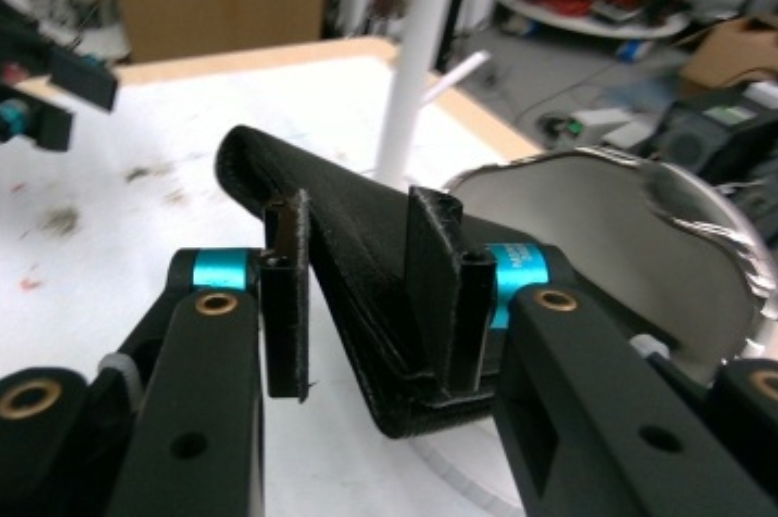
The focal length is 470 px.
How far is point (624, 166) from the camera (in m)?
0.204
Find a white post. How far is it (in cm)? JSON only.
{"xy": [416, 83], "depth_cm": 26.7}
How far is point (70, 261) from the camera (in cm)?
28.3
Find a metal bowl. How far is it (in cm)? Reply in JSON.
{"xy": [611, 246], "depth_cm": 22.5}
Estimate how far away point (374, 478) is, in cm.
20.6
